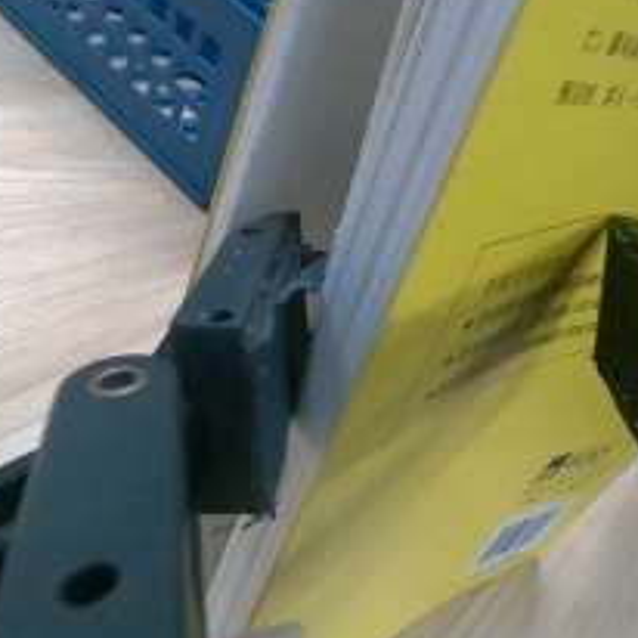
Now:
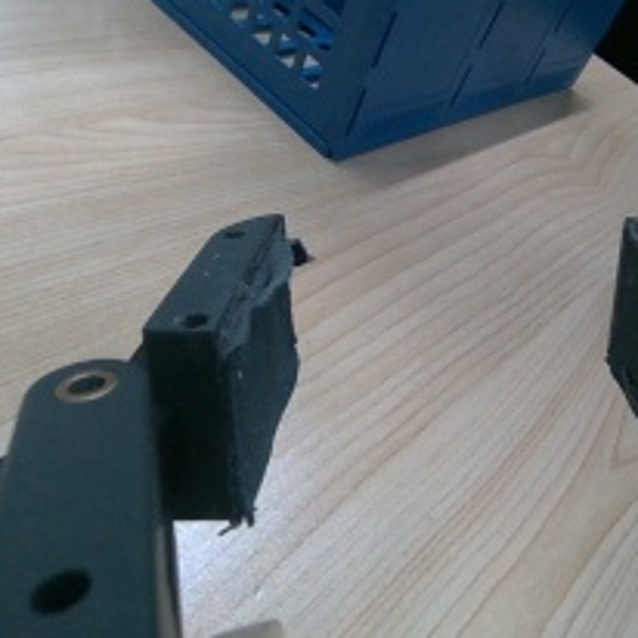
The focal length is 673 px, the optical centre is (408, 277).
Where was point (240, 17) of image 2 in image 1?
[119, 65]
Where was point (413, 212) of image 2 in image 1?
hidden
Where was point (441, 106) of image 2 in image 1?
hidden
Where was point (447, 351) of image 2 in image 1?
hidden
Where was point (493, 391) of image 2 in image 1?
hidden
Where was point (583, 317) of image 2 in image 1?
hidden
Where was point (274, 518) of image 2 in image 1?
hidden
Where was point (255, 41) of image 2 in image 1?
[134, 90]
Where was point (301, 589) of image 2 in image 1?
out of view
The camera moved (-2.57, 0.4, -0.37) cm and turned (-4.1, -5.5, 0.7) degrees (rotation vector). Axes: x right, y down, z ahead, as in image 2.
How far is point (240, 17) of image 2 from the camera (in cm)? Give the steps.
Same point in image 1: (119, 65)
Lens distortion: small
With the camera's turn undone = (119, 65) rotated by (4.1, 5.5, -0.7) degrees = (184, 23)
Shift in x = 184 - 240 = -56 px
Pixels from centre = 184 - 408 = -224 px
Depth = (focal length * move right - pixels from centre * move ahead) / shift = (673 * (-2.57) - (-224) * (-0.37)) / (-56) = (-1729.61 - 82.88) / (-56) = -1812.49 / (-56) = 32.4 cm
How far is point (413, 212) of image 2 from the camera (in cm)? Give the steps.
Same point in image 1: hidden, so can't triangulate
Depth ~ 30.8 cm
